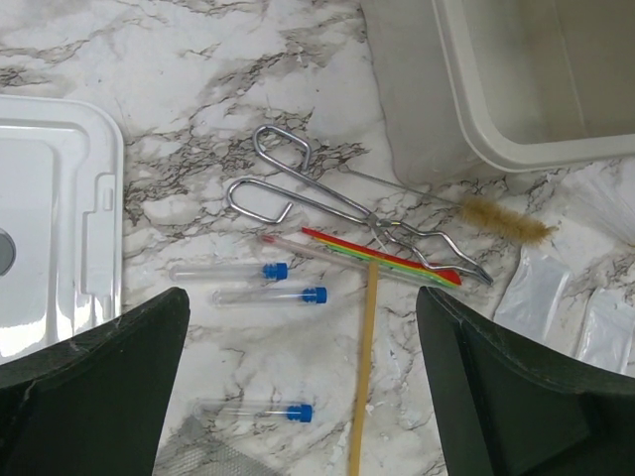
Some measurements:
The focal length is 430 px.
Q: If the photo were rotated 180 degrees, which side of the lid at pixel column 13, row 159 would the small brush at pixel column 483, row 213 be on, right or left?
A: left
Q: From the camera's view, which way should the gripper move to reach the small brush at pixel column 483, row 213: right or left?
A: right
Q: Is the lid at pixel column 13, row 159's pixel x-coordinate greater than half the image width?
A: no
